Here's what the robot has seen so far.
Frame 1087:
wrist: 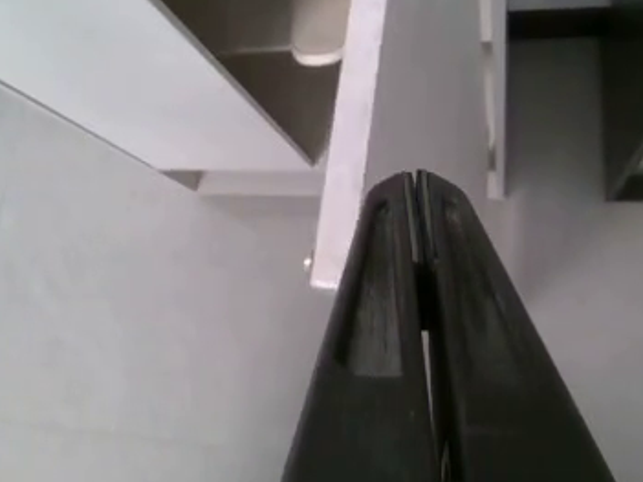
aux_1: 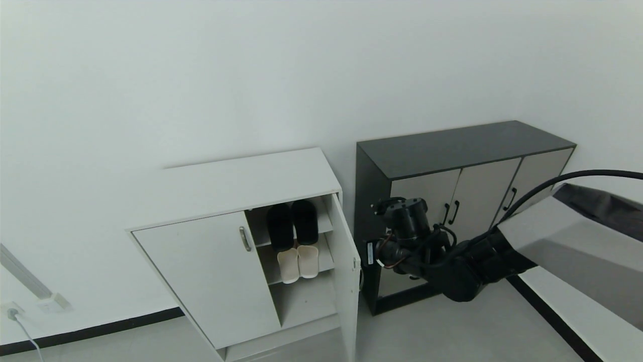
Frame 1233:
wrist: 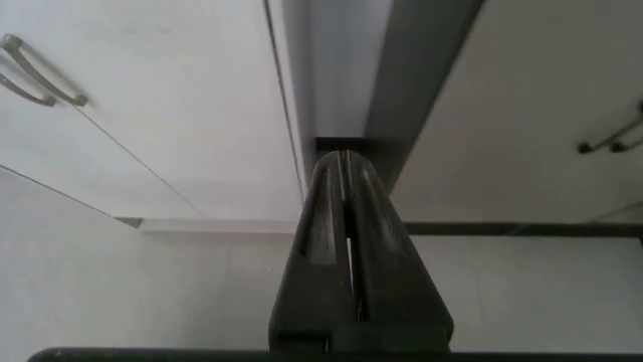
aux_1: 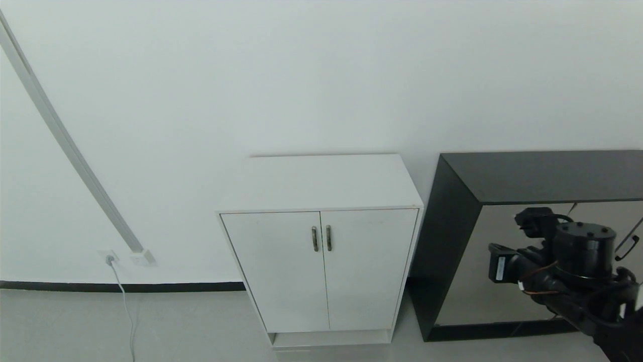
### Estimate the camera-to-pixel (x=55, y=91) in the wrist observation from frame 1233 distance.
398 mm

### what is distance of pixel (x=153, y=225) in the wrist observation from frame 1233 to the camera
1071 mm

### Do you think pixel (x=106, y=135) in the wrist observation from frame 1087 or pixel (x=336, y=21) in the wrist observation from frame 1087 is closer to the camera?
Pixel (x=336, y=21) in the wrist observation from frame 1087

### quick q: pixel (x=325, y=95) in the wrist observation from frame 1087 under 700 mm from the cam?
No

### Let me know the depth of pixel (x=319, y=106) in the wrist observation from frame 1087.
909 mm

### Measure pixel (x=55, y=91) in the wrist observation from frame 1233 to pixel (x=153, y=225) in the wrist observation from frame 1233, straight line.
752 mm

